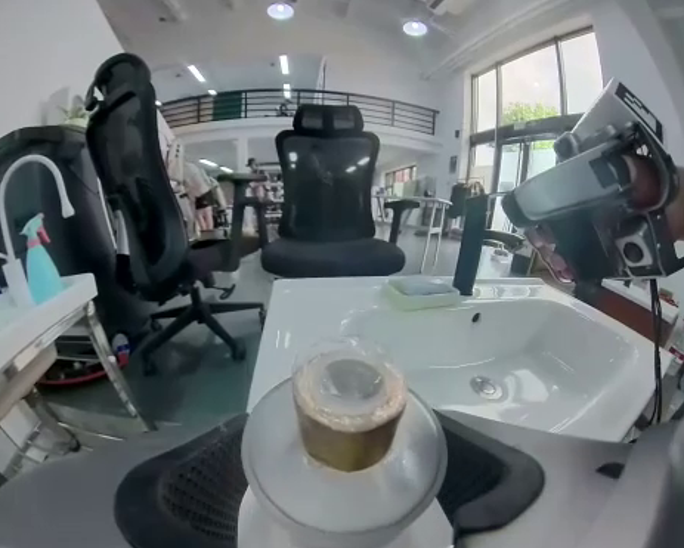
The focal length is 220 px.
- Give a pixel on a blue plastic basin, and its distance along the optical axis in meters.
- This image doesn't seem to have a blue plastic basin in it.
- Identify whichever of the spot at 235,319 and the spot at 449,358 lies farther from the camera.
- Farther: the spot at 235,319
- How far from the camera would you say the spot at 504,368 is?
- 0.363 meters.
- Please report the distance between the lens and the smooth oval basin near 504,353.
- Depth: 0.396 meters.
